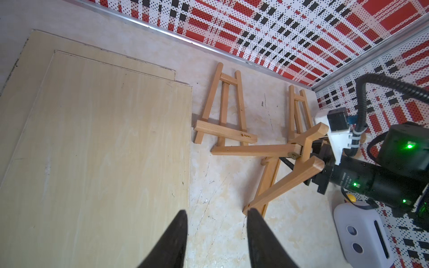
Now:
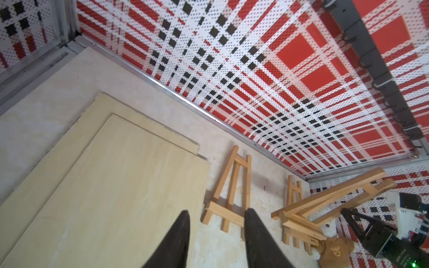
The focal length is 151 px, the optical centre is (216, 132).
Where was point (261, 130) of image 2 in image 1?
[248, 41]
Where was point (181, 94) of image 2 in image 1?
[140, 19]
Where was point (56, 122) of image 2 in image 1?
out of view
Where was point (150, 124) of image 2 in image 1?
[108, 56]
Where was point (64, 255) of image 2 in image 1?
[56, 186]
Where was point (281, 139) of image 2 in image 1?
[275, 45]
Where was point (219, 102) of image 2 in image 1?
[188, 16]
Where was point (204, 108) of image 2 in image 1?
[174, 31]
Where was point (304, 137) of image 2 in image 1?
[301, 32]
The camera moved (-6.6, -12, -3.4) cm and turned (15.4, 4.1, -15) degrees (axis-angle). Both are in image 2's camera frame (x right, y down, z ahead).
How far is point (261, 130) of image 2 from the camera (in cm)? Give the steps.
Match in image 1: (248, 41)
Lens distortion: small, but non-square pixels can throw off triangulation
Estimated depth ~ 69.6 cm
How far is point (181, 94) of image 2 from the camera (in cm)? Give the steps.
Match in image 1: (140, 19)
Lens distortion: small, but non-square pixels can throw off triangulation
Estimated depth ~ 59.0 cm
